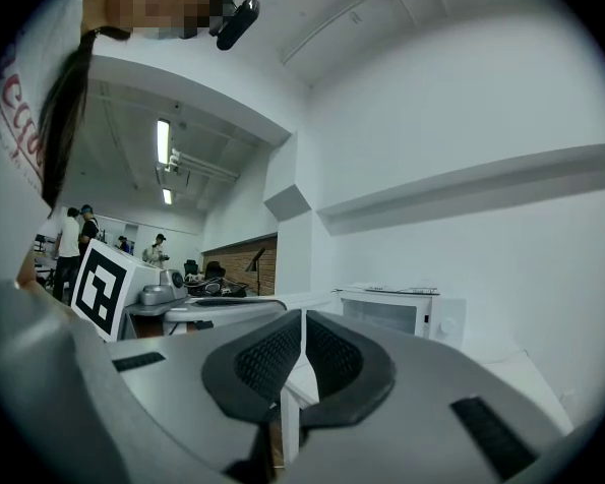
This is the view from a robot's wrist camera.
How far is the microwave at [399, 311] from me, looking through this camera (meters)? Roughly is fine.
That's 0.6 m.

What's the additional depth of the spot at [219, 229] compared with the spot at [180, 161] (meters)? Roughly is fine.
About 1.1 m.

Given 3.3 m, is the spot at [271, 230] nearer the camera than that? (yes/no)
yes

